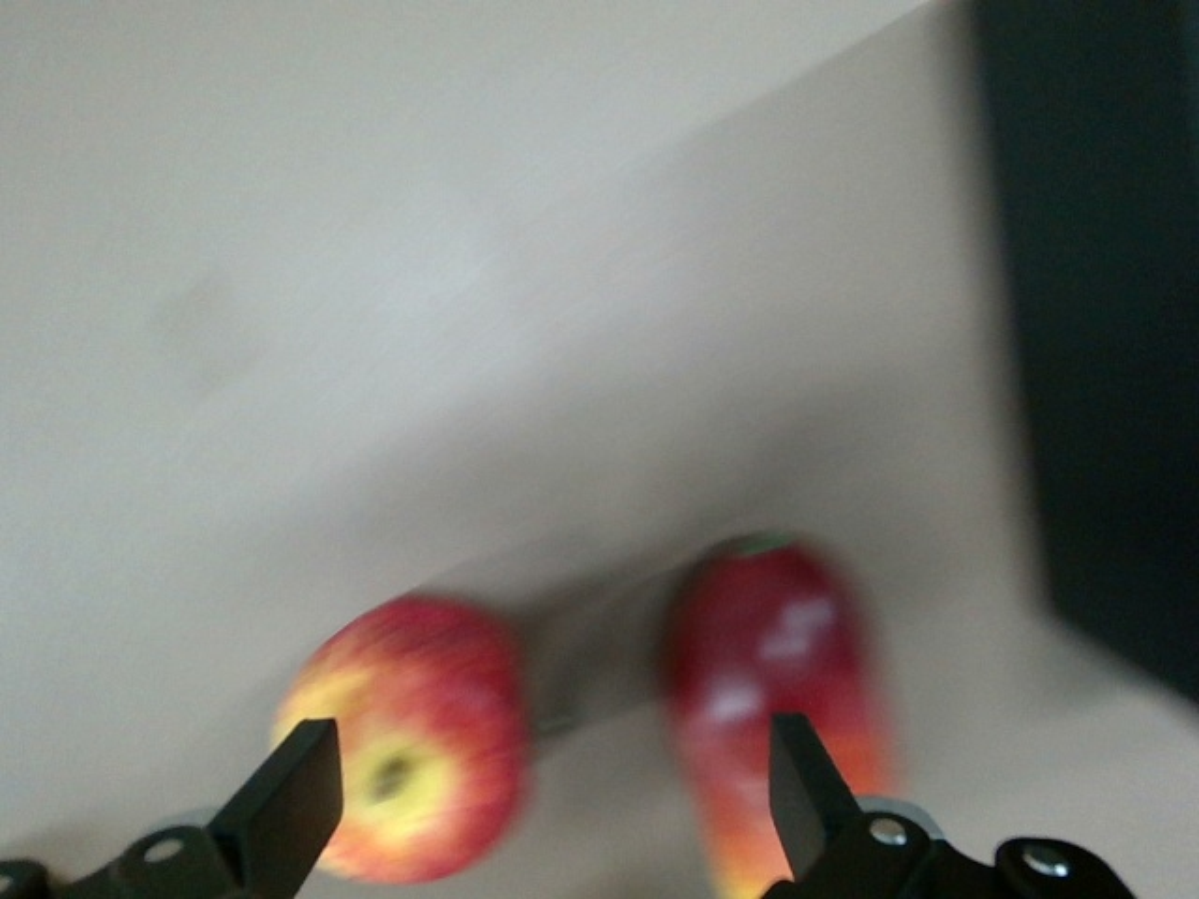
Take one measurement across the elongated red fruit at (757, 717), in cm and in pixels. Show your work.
Actual size ≈ 6.0 cm
Edge pixels: (672, 738), (873, 690)
Size in pixels = √((873 - 672)² + (738 - 690)²) = 207 px
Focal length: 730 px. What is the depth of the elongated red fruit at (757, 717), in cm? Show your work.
Depth = focal length × actual size / size in pixels = 730 × 6.0 / 207 = 21.2 cm
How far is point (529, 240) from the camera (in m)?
0.225
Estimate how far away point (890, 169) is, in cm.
23.2
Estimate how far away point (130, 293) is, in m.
0.217
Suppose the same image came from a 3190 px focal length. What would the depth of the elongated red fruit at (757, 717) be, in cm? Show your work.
Depth = focal length × actual size / size in pixels = 3190 × 6.0 / 207 = 92.5 cm
